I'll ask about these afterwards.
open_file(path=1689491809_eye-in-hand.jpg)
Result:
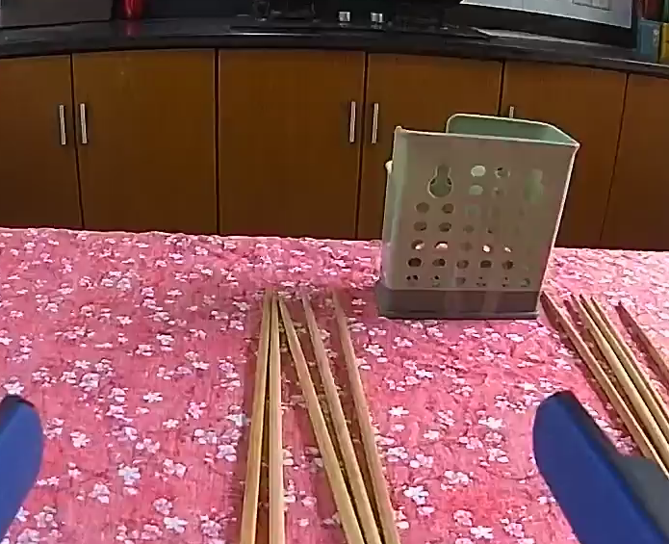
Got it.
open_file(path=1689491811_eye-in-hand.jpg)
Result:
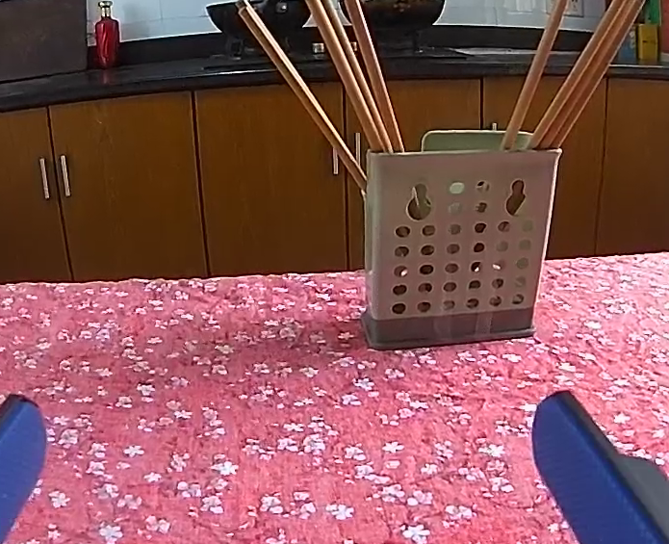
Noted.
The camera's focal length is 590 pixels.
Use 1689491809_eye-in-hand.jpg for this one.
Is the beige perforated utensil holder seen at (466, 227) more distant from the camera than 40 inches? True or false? false
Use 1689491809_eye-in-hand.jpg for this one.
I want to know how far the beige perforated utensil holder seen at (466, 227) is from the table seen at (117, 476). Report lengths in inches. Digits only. 11.3
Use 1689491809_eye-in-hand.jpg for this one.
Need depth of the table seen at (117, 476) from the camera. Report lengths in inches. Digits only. 11.0
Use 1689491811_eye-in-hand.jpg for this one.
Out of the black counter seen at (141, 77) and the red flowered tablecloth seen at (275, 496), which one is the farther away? black counter
